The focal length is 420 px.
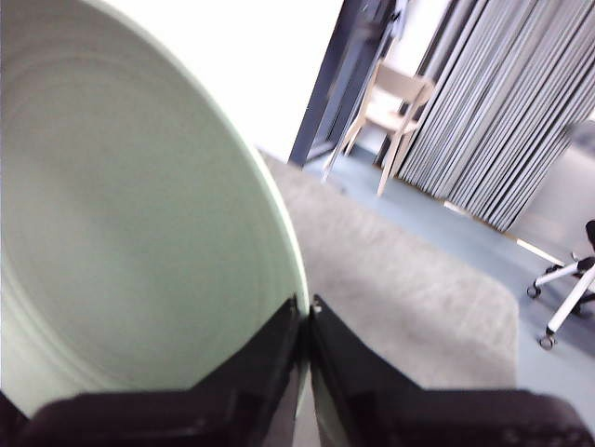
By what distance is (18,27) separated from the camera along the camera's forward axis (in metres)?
0.128

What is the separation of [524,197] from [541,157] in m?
0.302

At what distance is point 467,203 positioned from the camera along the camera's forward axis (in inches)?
127.18

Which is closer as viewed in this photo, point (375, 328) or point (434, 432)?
point (434, 432)

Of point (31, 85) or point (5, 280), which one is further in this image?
point (5, 280)

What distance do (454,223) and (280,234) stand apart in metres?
3.116

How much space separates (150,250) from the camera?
0.519ft

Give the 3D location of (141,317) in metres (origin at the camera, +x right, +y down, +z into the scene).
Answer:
(-0.066, 0.038, 0.172)

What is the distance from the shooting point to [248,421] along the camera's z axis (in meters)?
0.064

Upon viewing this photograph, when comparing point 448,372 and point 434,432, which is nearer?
point 434,432

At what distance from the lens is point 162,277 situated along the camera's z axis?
162mm

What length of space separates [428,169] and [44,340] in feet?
10.804

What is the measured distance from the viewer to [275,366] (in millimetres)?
88

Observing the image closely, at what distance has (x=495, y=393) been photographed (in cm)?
5.7

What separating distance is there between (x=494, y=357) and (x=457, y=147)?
2.748 metres

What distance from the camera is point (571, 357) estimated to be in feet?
7.064

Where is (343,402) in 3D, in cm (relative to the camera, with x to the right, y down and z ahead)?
(0.7, 3.2, 7.7)

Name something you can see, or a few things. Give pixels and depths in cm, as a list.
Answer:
- green plate (130, 233): 15.8 cm
